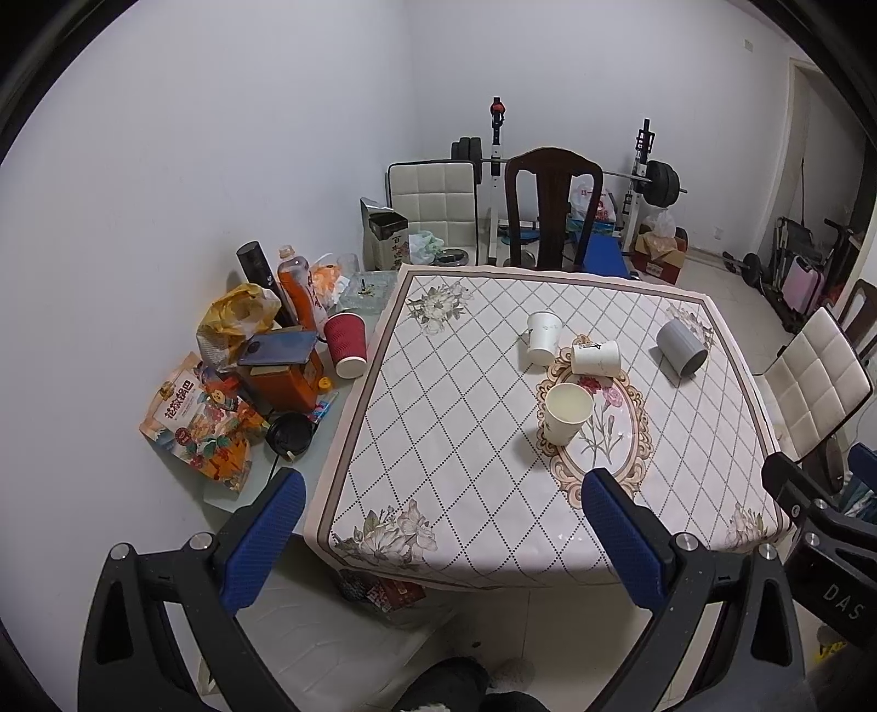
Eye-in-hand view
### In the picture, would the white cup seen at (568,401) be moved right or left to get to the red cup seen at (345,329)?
left

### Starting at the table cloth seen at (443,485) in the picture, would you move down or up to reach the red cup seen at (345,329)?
up

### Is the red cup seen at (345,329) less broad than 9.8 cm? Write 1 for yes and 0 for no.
1

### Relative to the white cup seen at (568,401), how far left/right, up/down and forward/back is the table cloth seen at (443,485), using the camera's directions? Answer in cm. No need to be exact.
left: 19 cm, down: 13 cm and forward: 1 cm

